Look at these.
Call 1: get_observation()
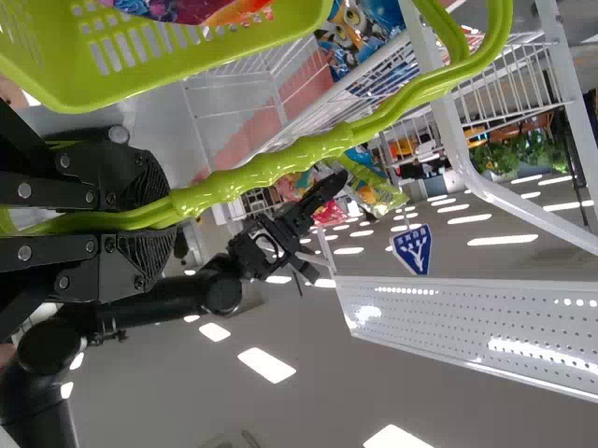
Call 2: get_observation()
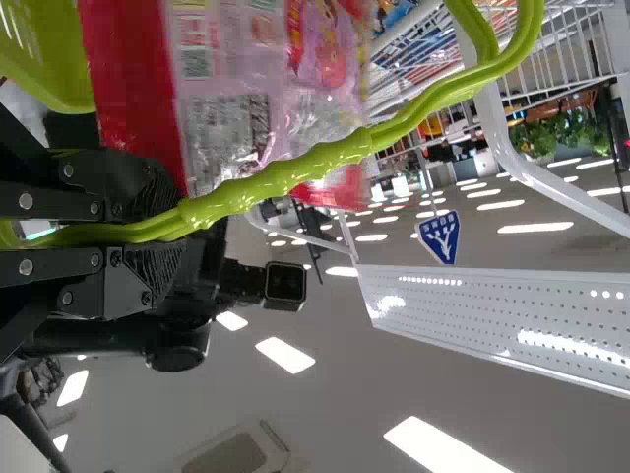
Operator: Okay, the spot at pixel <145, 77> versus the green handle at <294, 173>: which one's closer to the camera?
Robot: The green handle at <294, 173>
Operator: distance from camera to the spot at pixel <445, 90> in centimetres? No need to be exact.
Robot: 16 centimeters
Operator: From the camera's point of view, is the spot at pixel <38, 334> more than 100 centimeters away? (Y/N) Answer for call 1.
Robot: N
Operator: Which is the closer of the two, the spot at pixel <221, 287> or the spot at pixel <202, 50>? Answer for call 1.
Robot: The spot at pixel <202, 50>
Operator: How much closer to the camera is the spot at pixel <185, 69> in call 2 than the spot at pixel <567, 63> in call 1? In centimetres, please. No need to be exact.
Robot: 32 centimeters
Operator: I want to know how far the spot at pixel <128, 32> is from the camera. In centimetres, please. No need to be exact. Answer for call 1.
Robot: 37 centimeters
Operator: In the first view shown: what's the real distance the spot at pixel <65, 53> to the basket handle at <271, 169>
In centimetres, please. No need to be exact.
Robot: 30 centimeters
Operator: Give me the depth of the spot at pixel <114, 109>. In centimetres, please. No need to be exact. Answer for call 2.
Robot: 20 centimeters
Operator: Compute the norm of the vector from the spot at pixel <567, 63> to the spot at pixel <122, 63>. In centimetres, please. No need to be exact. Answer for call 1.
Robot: 59 centimeters
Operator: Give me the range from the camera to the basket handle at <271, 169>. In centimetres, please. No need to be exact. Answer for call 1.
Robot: 17 centimeters
